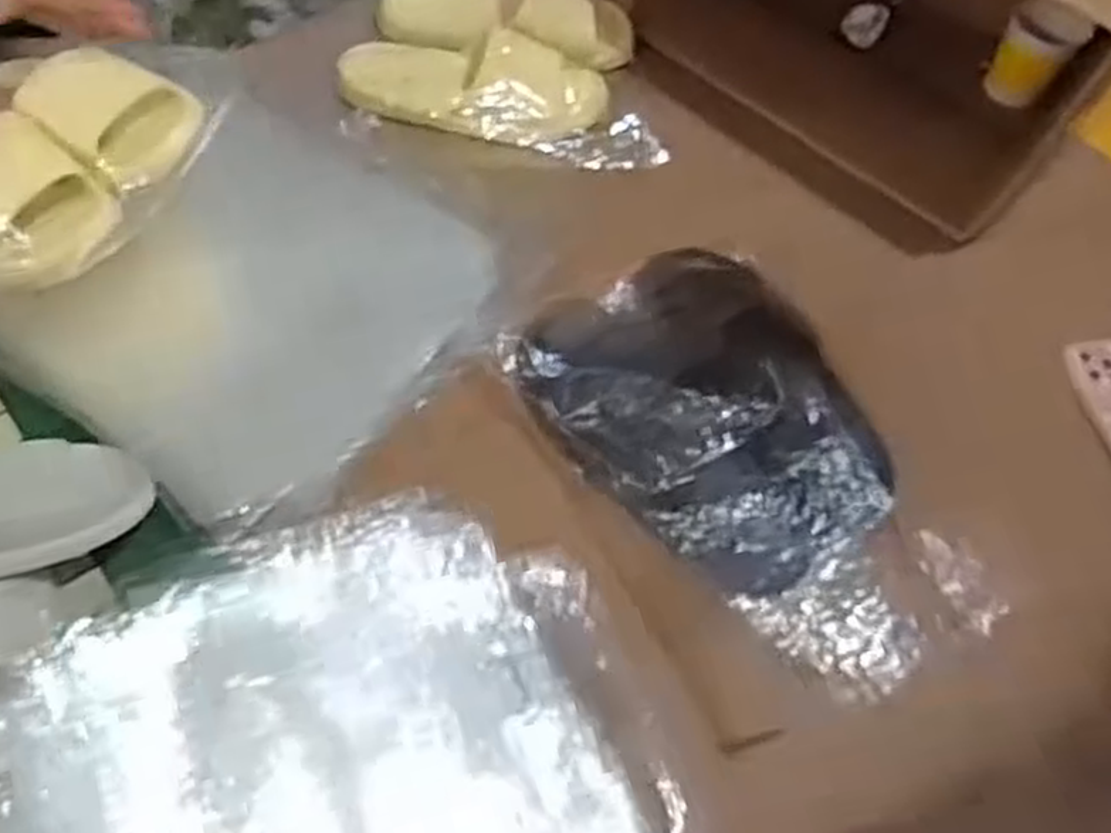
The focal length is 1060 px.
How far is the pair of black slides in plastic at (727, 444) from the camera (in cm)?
77.8
